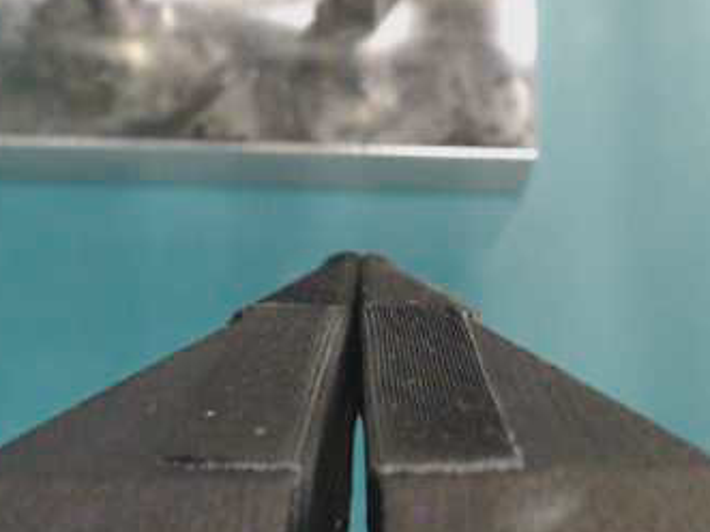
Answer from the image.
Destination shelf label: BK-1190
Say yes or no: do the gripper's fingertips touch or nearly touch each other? Yes, they do.
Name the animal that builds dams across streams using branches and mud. The beaver builds dams across streams using branches and mud.
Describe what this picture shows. Two dark gripper fingers meet at their tips in front of a teal surface, with a blurry, pale-edged rectangular object with a mottled grey and white look at the top.
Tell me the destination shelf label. The destination shelf label is BK-1190.
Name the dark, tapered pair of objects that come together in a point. Gripper fingers
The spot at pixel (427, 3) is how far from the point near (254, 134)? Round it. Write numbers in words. Two inches
